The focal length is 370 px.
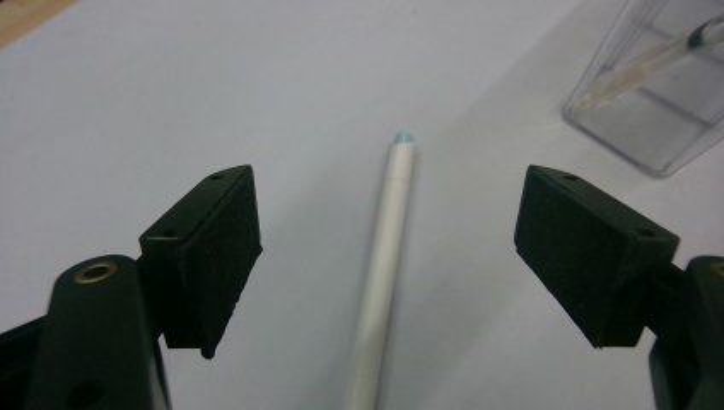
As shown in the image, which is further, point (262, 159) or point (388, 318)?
point (262, 159)

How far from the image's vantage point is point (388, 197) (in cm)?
18.0

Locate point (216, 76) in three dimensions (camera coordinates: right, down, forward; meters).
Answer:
(-0.095, -0.084, 0.241)

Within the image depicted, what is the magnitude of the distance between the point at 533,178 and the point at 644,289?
1.51 inches

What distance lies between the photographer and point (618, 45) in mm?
147

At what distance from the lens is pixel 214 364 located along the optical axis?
0.168 metres

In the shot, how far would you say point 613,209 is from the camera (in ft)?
0.263

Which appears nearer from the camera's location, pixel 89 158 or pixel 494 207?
pixel 494 207

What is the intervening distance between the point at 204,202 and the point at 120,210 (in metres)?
0.159

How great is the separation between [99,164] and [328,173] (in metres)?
0.142

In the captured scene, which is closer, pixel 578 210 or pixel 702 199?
pixel 578 210

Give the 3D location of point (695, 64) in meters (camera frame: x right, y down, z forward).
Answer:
(0.120, -0.051, 0.133)

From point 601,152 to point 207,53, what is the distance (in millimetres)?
248

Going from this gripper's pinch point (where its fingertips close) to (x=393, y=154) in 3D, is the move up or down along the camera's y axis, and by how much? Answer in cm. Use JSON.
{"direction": "up", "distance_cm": 2.1}

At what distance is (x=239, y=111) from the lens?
22.7 cm

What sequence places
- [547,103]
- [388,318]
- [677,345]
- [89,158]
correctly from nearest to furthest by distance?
[677,345] < [388,318] < [547,103] < [89,158]

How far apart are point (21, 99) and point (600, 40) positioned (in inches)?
14.86

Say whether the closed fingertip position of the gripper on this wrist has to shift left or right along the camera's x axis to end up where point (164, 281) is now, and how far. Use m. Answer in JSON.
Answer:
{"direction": "left", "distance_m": 0.042}

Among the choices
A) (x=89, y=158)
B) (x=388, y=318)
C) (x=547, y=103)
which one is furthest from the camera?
(x=89, y=158)

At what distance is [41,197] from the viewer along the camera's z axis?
0.715 ft

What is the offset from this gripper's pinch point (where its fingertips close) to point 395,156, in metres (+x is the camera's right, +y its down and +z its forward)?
(0.012, -0.020, 0.080)

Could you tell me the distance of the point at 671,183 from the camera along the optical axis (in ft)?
0.580

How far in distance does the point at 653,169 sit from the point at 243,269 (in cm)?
19.3

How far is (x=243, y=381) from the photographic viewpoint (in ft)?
0.536

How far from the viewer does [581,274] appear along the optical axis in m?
0.085

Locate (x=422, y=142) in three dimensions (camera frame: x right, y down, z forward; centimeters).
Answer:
(3.3, -3.4, 20.3)

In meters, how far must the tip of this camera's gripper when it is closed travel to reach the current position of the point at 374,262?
0.072
